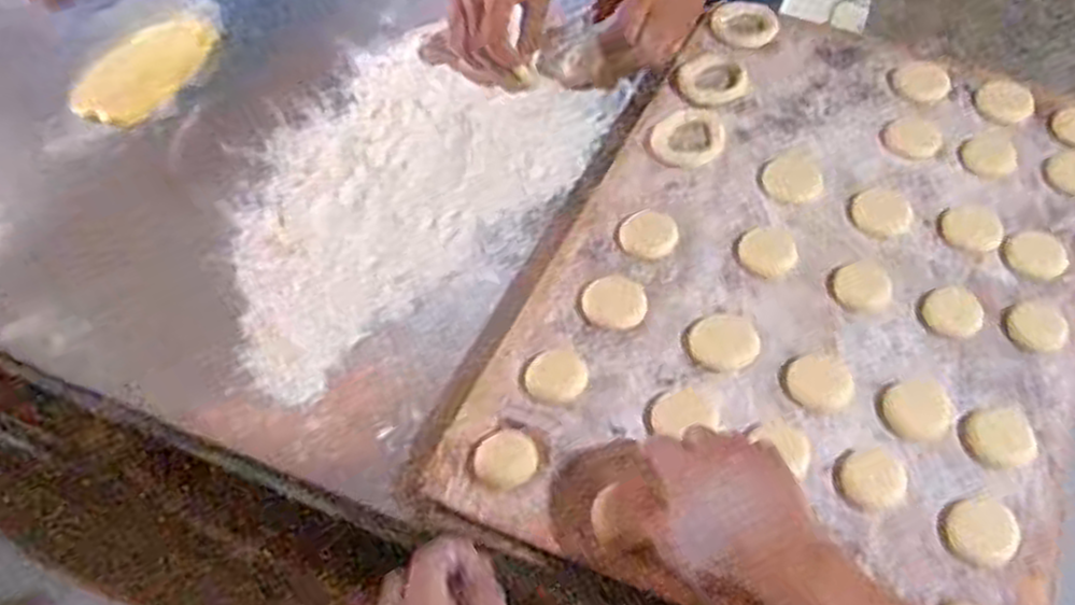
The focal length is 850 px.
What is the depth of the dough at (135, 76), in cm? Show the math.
Edge pixels: (80, 118), (214, 23)
Real size ≈ 16.2 cm
Size in pixels = √((214 − 80)² + (118 − 23)²) = 164 px
Depth = focal length × real size / size in pixels = 850 × 16.2 / 164 = 84.0 cm
